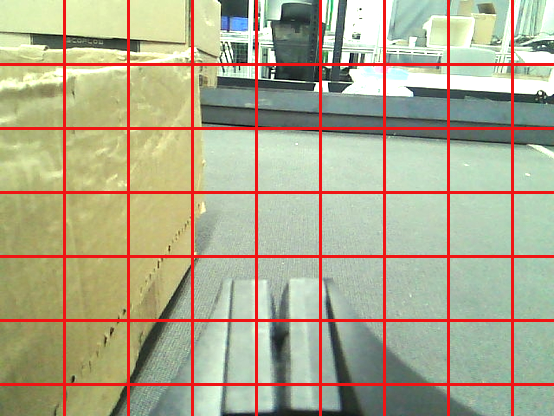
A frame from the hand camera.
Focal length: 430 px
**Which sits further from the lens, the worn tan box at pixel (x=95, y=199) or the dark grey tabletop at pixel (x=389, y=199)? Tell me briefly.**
I think the dark grey tabletop.

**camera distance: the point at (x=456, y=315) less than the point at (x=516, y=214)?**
Yes

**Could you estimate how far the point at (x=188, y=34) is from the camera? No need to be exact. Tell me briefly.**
The depth is 0.86 m.

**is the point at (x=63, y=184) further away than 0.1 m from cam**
Yes

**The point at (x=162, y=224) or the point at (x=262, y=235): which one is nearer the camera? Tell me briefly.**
The point at (x=162, y=224) is nearer the lens.

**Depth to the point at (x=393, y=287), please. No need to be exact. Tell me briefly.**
Maybe 0.41 m.

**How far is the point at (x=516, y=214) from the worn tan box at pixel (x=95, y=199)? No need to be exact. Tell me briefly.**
It comes to 0.58 m.

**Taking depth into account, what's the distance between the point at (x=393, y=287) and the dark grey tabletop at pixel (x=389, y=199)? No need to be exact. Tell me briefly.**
Best guess: 0.21 m.

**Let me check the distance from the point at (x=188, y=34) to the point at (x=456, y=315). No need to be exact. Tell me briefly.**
About 0.73 m.

